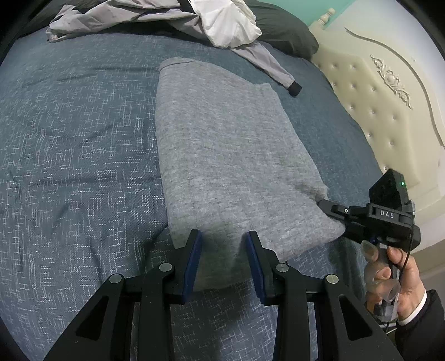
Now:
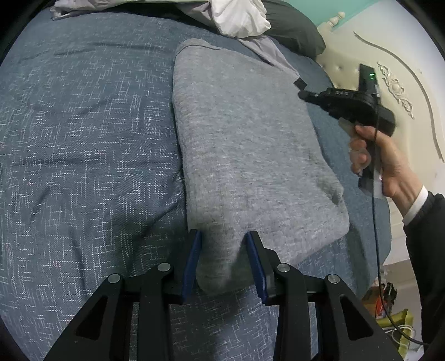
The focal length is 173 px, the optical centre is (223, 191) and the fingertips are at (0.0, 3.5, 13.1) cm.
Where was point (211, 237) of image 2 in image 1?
[211, 238]
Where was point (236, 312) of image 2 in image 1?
[240, 309]
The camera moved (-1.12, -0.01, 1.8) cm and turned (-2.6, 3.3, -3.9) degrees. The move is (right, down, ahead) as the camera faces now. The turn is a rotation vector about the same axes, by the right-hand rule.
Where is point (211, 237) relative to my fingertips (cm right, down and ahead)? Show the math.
In image 1: (211, 238)
Lens distortion: small
Corrected for the turn = (211, 238) rotated by (2.6, -3.3, 3.9) degrees = (198, 229)
Shift in x = 198 − 211 = -13 px
Pixels from centre = 198 − 223 = -25 px
Depth = (focal length × move right − pixels from centre × move ahead) ÷ shift = (173 × (-1.12) − (-25) × 1.8) ÷ (-13) = (-193.76 − (-45)) ÷ (-13) = -148.76 ÷ (-13) = 11.4 cm
Right of the camera = (x − centre x) × depth ÷ focal length = (211 − 223) × 11.4 ÷ 173 = -0.8 cm
Down from the camera = (y − centre y) × depth ÷ focal length = (237 − 191) × 11.4 ÷ 173 = 3.0 cm
Offset = (right, down, depth) − fingertips = (-0.8, 3.0, 11.4) − (0.0, 3.5, 13.1) = (-0.8, -0.5, -1.7) cm
Would the fingertips close on that exact spot? yes
